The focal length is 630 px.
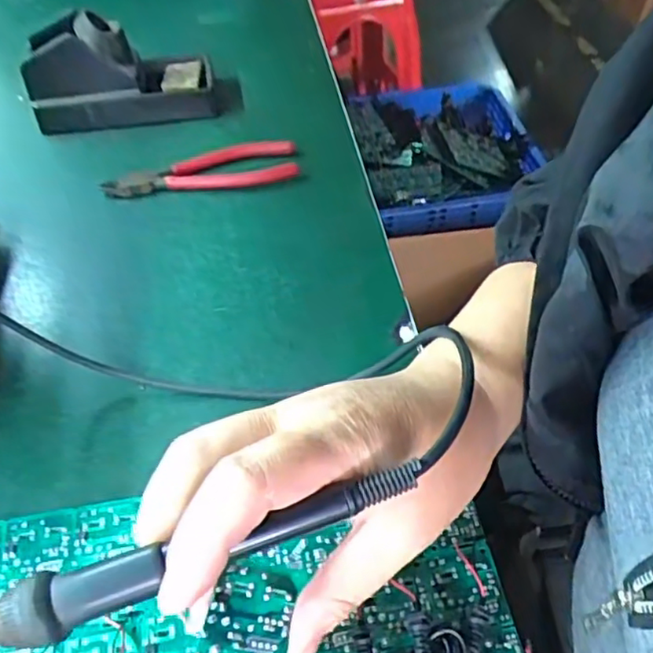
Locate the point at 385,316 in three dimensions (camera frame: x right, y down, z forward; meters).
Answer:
(0.040, -0.006, 0.427)

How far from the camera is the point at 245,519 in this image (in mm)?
191

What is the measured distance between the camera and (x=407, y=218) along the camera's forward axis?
1.190 m

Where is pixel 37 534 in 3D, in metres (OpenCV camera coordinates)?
(-0.141, 0.103, 0.311)

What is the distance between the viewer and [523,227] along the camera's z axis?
0.344 m

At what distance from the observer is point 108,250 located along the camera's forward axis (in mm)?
475

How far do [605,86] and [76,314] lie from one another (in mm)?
341

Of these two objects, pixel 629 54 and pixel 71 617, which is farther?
pixel 629 54

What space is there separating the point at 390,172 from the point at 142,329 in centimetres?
89.9

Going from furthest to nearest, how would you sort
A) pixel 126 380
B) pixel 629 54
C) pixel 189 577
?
pixel 126 380 > pixel 629 54 > pixel 189 577

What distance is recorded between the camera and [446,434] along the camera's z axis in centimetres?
22.2

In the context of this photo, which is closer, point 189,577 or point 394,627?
point 189,577

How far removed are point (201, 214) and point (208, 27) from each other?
11.48 inches

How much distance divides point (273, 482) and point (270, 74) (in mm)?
510

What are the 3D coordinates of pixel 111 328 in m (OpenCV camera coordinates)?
(-0.140, 0.003, 0.429)

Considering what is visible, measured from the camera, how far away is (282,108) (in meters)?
0.595

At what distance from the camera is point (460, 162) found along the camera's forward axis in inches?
50.61

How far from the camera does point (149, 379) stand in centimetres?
38.8

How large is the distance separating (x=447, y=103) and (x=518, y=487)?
1.204m

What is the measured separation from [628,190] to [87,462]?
0.306 metres

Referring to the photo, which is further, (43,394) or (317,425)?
(43,394)

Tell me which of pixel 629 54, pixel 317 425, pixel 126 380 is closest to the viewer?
pixel 317 425

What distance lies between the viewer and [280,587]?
0.772 ft
